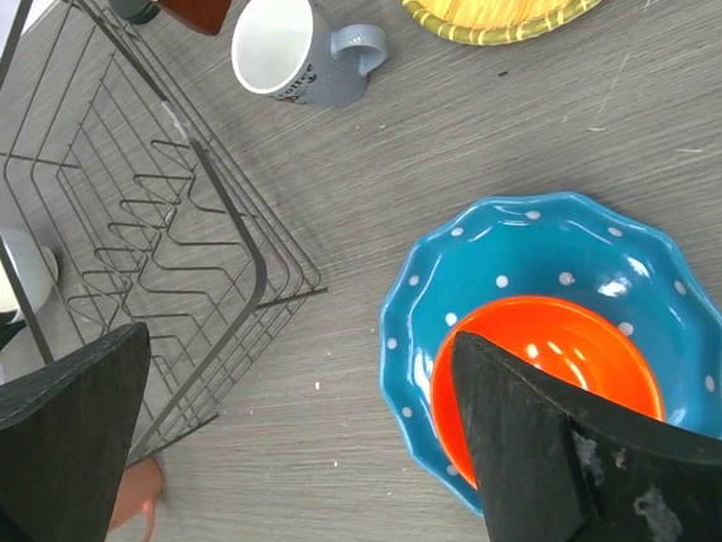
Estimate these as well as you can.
(1) The gripper must shift which way to line up with the yellow woven-pattern plate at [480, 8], left or right?
Solution: right
(2) Forward gap along the approach axis between gripper tips and the small grey mug (cm)? Number only.
Solution: 22.9
(3) Along the direction of approach, how far does the orange bowl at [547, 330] lie ahead of the tips (cm)? Number only.
Solution: 7.7
(4) Do we move right or left to line up with the orange bowl?
Solution: right
(5) aligned with the small grey mug within 2 cm?
Solution: no
